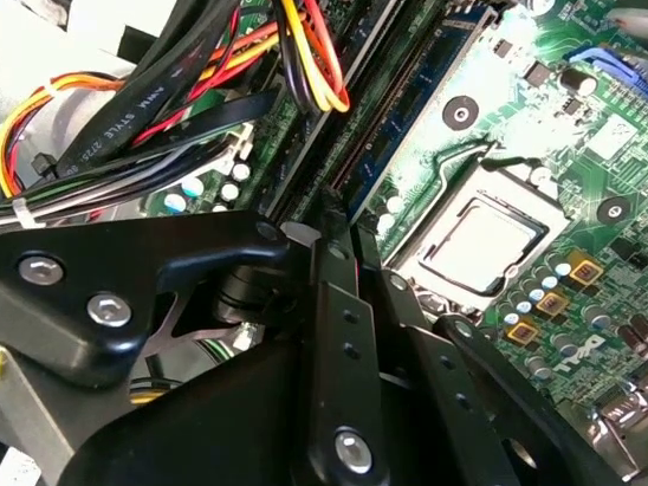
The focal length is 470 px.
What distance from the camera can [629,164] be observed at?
0.172 m

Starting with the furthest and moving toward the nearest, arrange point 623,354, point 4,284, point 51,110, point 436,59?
1. point 623,354
2. point 51,110
3. point 436,59
4. point 4,284

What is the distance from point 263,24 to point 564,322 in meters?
0.179

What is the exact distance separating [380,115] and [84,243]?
105 mm

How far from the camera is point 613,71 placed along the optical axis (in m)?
0.142

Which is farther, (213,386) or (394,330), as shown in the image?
(394,330)

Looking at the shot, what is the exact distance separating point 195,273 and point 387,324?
0.151ft

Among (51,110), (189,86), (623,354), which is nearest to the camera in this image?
(189,86)

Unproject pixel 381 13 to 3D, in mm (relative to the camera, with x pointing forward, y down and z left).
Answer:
(118, -57, -14)

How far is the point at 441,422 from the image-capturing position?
0.252ft

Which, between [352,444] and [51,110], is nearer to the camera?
[352,444]

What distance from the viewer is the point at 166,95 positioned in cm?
9.6

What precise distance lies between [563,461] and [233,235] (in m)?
0.078

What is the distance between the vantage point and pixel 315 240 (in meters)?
0.127

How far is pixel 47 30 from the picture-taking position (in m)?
0.160

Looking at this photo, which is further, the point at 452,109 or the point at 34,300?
the point at 452,109

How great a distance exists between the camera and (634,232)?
0.187 metres

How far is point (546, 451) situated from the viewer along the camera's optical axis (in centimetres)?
9.0

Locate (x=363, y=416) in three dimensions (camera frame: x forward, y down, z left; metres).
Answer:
(0.071, 0.026, -0.006)

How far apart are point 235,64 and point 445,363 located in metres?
0.079

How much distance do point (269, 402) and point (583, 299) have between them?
178 millimetres

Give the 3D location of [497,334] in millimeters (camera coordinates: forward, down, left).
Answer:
(212, 41, -77)

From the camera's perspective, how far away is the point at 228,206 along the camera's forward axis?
0.546 ft
